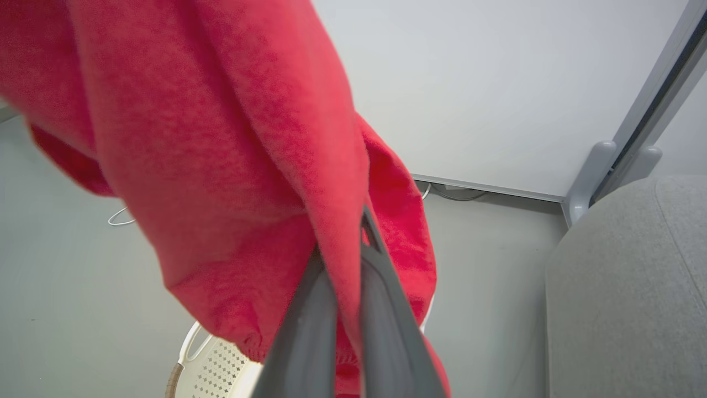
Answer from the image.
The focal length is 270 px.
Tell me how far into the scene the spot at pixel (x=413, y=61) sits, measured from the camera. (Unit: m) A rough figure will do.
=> 0.55 m
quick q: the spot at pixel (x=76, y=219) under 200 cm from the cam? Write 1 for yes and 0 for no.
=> 1
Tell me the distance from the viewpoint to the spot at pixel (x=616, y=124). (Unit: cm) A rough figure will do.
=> 49 cm
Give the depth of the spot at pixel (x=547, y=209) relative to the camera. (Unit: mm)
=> 710 mm
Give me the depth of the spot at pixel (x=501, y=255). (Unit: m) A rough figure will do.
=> 0.63 m
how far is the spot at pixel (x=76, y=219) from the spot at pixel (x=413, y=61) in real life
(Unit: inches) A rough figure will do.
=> 45 in
